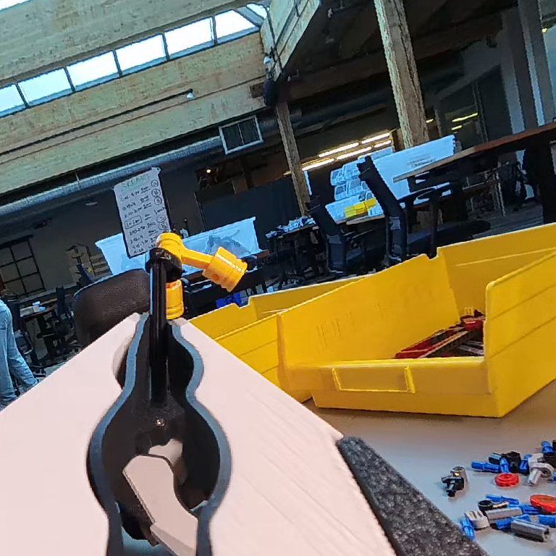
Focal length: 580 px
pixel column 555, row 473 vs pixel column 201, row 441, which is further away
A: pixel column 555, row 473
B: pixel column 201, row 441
A
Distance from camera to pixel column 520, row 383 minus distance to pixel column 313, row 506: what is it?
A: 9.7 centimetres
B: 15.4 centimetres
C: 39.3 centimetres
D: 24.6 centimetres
C
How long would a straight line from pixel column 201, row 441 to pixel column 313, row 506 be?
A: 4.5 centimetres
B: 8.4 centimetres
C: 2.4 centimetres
C
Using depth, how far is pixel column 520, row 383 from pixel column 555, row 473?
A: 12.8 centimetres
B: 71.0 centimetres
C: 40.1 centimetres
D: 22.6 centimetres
A
